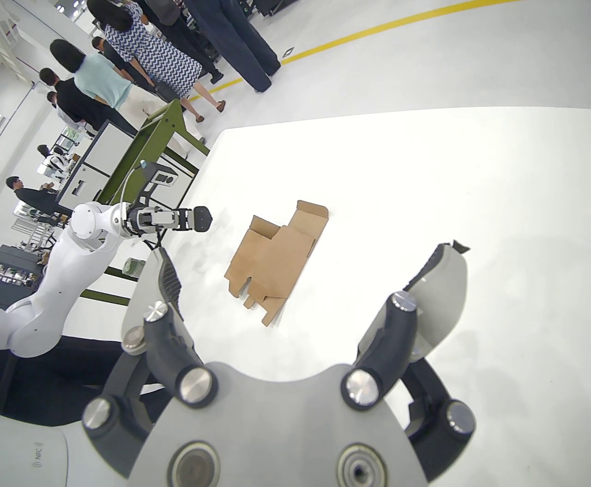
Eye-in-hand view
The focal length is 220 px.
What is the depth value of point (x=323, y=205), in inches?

16.5

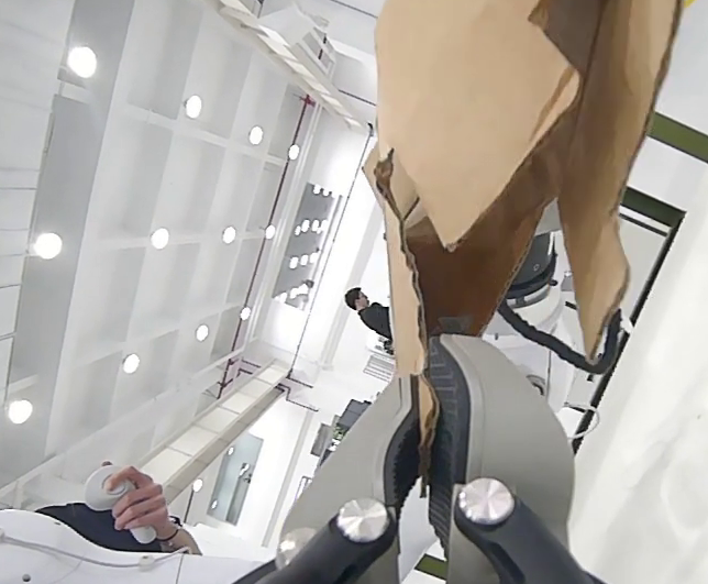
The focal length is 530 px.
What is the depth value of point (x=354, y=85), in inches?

267.4

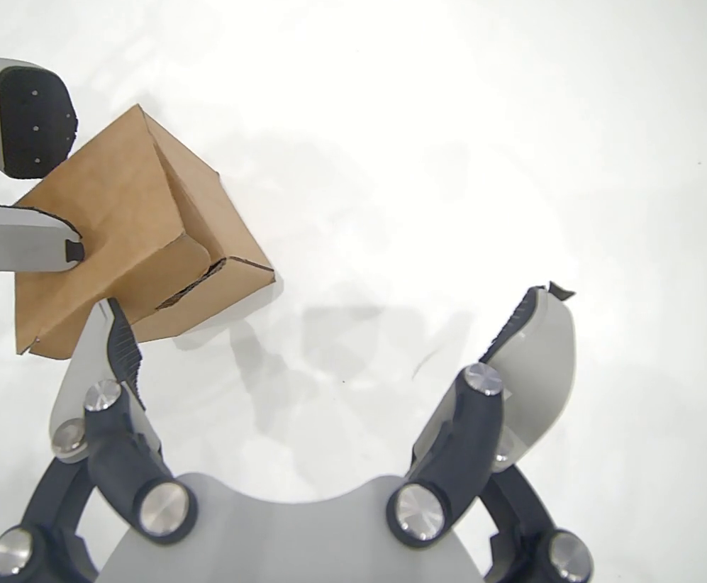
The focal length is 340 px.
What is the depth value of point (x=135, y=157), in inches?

5.0

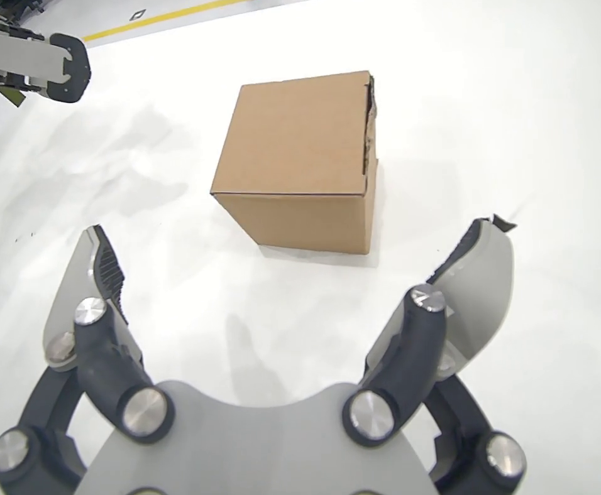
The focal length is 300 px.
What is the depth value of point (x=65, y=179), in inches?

12.5

